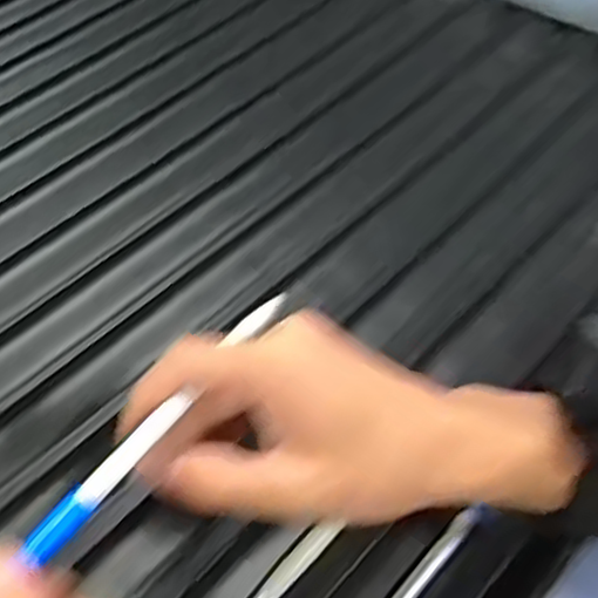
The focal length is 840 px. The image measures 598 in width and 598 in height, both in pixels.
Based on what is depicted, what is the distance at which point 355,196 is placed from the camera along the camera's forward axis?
560 mm

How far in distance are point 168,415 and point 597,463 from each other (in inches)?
6.58

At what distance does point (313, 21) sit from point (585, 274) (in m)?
0.297

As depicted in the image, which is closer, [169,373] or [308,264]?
[169,373]

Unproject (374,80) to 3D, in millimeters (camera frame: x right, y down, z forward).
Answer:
(60, -175, 675)

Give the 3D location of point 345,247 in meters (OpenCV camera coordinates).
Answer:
(0.029, -0.033, 0.537)

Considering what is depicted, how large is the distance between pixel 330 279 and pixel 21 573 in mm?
288

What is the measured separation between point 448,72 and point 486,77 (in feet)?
0.098

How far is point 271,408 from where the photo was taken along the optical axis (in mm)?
318

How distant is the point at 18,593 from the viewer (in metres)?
0.272

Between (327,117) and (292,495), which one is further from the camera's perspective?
(327,117)

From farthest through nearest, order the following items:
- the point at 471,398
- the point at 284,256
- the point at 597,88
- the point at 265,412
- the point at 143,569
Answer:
the point at 597,88 → the point at 284,256 → the point at 143,569 → the point at 471,398 → the point at 265,412

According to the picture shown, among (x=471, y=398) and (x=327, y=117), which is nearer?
(x=471, y=398)

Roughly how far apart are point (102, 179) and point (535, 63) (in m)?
0.338

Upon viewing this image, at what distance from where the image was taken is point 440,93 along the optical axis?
67.9 centimetres

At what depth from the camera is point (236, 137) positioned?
1.843 feet

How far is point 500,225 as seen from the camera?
1.838 feet

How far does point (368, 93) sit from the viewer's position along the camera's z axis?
67.0cm

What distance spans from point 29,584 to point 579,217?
0.411 meters

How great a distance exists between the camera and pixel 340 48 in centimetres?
66.8

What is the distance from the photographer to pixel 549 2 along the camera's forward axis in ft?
2.398

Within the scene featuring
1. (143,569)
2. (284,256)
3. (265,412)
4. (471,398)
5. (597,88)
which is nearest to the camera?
(265,412)

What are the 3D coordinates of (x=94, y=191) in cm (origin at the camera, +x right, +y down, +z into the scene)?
(-14.2, -7.4, 57.8)
